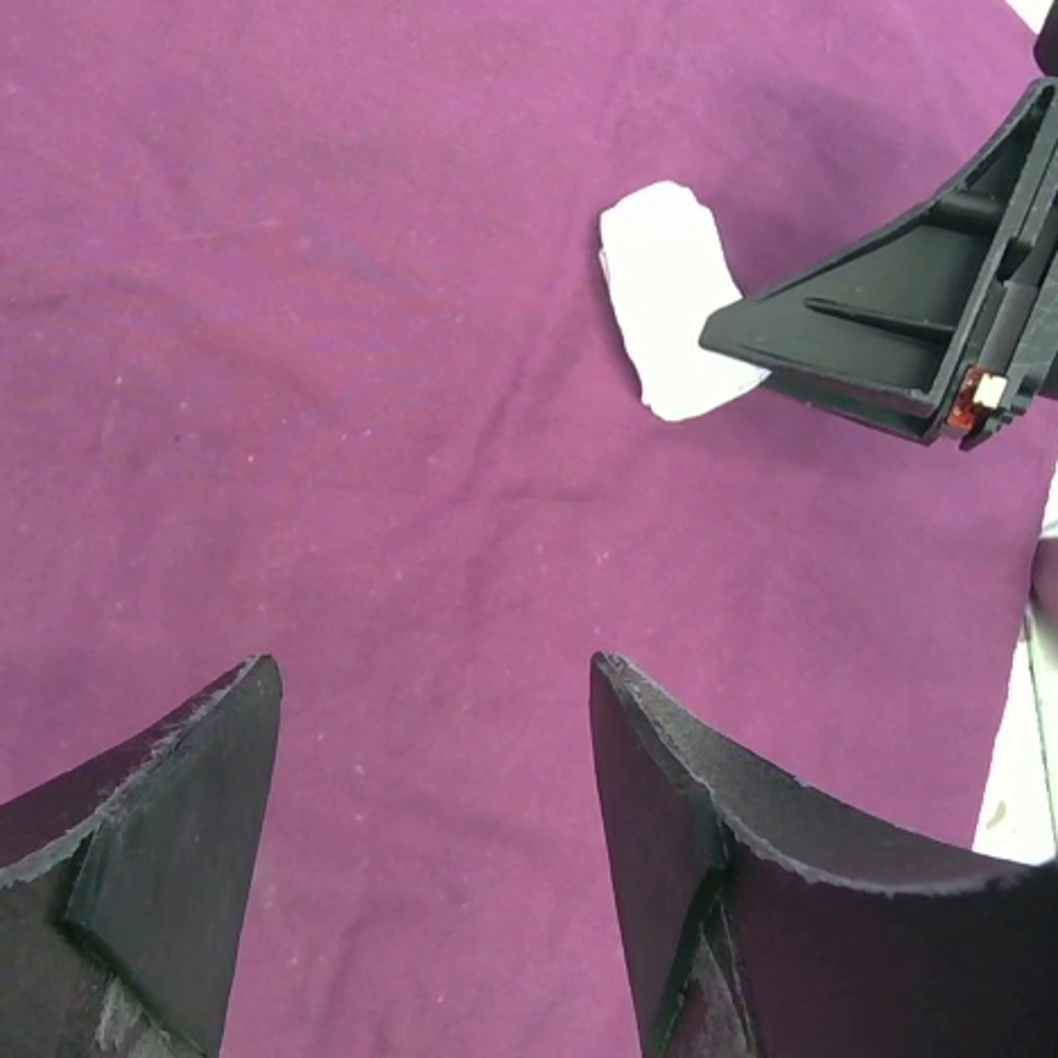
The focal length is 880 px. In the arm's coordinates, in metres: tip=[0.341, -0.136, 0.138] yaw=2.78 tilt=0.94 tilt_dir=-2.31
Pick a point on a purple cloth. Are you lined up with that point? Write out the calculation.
Purple cloth: pixel (181, 335)
Spot straight below the gripper: (261, 610)
Gap right in the image ≈ -0.024 m
Gap up in the image ≈ 0.078 m
Image right, in the arm's axes = (cos(yaw), sin(yaw)) = (cos(2.78), sin(2.78)) = (-0.935, 0.354)
Image up, in the arm's axes = (-sin(yaw), cos(yaw)) = (-0.354, -0.935)
Move = gap right · image right + gap up · image up = -0.024 · (-0.935, 0.354) + 0.078 · (-0.354, -0.935) = (-0.005, -0.081) m
Target = tip + move = (0.341, -0.136) + (-0.005, -0.081) = (0.336, -0.217) m
Distance to move = √((-0.005)² + (-0.081)²) = 0.081 m
Lined up (within 0.02 m)? 0.081 ≥ 0.02, so no
